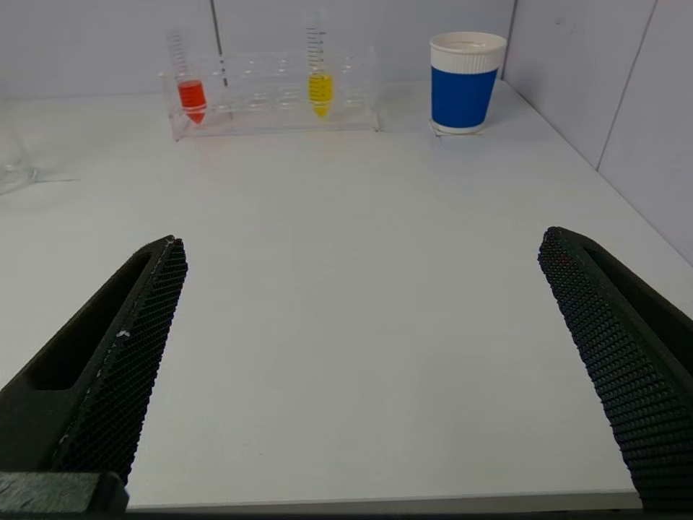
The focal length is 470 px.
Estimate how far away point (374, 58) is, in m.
0.627
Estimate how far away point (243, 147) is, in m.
0.513
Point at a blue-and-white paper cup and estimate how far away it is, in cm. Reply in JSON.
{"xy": [469, 53], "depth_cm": 45.7}
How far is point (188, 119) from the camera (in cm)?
54.3
